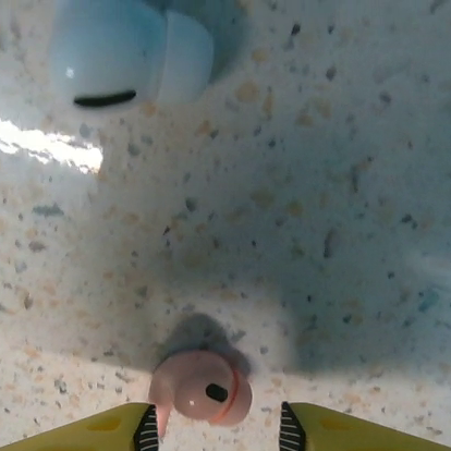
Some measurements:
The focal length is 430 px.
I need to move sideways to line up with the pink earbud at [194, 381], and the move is 0.2 inches left.
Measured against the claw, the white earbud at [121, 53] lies left.
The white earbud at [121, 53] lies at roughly 2.1 inches from the camera.
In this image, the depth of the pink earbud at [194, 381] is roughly 3.7 inches.
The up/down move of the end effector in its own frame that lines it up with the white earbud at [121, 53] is 2.9 inches up.
